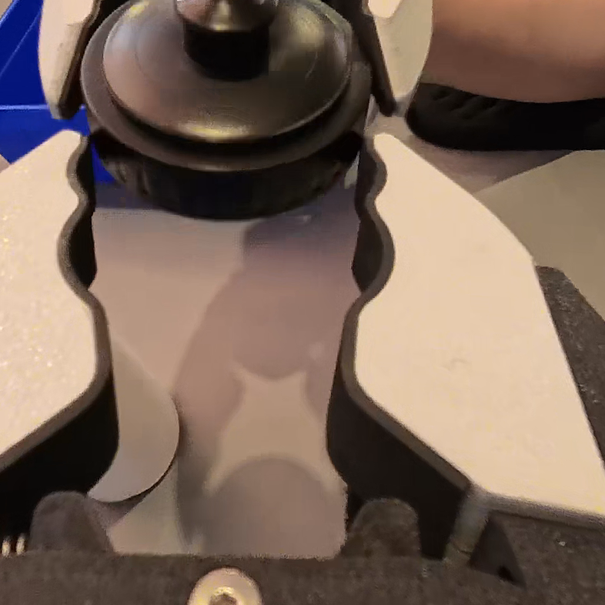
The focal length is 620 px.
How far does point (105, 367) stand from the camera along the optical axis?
0.075 m

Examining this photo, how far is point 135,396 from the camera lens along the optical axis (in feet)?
1.069

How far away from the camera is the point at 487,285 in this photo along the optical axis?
0.093 metres

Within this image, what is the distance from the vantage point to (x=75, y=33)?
0.429 feet

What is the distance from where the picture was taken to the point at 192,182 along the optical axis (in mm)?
116

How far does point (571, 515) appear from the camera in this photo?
70 millimetres

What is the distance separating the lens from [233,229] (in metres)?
0.451

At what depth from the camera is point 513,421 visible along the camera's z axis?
76 mm

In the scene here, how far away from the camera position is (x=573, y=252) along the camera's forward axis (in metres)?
0.407
